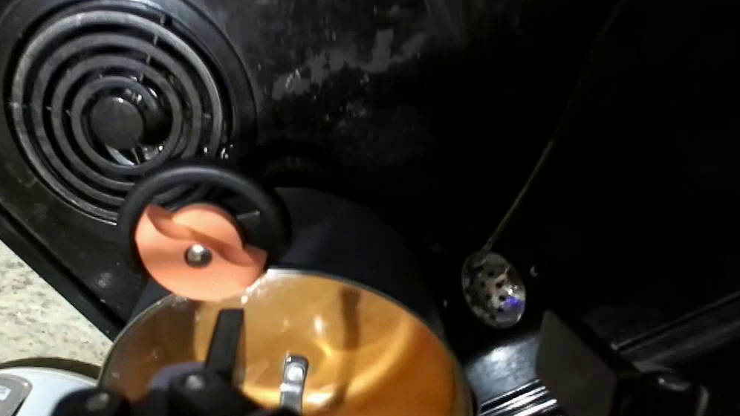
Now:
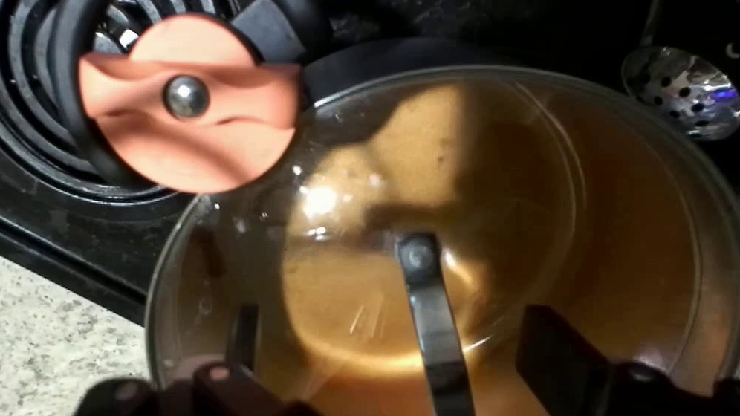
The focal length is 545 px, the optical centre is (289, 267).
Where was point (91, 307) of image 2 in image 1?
[31, 272]
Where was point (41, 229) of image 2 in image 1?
[22, 212]
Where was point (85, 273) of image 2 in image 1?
[45, 256]
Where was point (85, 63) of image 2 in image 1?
[145, 215]
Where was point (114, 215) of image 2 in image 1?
[86, 223]
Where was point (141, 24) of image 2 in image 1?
[165, 112]
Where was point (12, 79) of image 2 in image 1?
[48, 106]
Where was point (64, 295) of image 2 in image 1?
[11, 255]
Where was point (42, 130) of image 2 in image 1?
[57, 148]
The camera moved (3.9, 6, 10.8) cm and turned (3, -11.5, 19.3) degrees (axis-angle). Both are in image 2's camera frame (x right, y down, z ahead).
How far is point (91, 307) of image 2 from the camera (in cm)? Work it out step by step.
Match in image 1: (31, 272)
Lens distortion: small
With the camera's turn undone = (31, 272) rotated by (-3, 11.5, -19.3) degrees = (171, 361)
Parallax in x = 171 - 91 = 80 px
Pixels from centre = 171 - 289 = -118 px
Depth = (focal length * move right - pixels from centre * move ahead) / parallax = (545 * 3.9 - (-118) * 10.8) / 80 = (2125.5 - (-1274.4)) / 80 = 3399.9 / 80 = 42.5 cm
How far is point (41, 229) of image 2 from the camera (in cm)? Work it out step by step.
Match in image 1: (22, 212)
Lens distortion: small
With the camera's turn undone = (22, 212) rotated by (-3, 11.5, -19.3) degrees = (147, 310)
Parallax in x = 147 - 41 = 106 px
Pixels from centre = 147 - 289 = -142 px
Depth = (focal length * move right - pixels from centre * move ahead) / parallax = (545 * 3.9 - (-142) * 10.8) / 106 = (2125.5 - (-1533.6)) / 106 = 3659.1 / 106 = 34.5 cm
